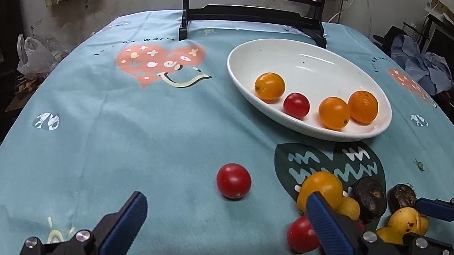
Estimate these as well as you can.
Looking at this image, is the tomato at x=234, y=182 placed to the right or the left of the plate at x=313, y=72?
left
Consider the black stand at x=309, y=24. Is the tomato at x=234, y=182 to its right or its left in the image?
left
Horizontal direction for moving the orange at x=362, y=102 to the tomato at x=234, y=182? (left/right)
left
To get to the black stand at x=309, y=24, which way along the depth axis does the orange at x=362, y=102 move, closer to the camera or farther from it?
farther
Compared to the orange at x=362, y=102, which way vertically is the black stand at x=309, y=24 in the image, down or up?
up
